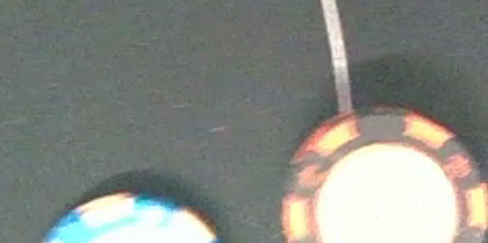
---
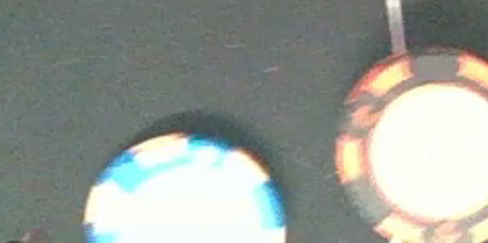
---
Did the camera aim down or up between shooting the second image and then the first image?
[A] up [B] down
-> A
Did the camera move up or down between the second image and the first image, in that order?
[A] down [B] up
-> B
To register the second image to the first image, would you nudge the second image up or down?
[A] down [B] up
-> A
